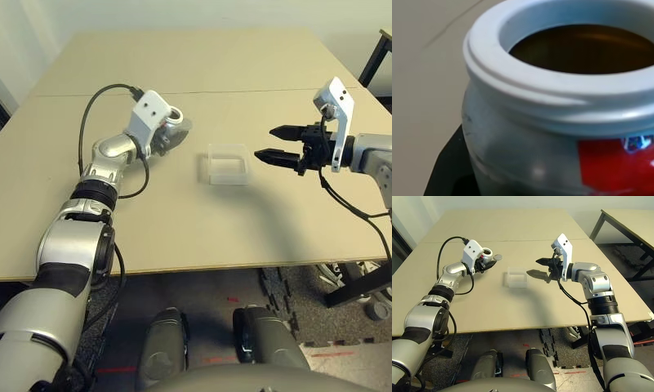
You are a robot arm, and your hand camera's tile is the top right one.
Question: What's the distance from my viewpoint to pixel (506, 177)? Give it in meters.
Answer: Roughly 0.071 meters

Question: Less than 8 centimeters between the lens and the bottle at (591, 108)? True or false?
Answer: True

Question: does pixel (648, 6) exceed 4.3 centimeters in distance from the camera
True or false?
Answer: True

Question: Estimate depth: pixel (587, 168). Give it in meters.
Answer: Roughly 0.062 meters

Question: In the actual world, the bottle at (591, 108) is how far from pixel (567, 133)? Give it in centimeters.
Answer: Roughly 0.7 centimeters

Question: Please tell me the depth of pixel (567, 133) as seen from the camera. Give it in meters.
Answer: Roughly 0.062 meters

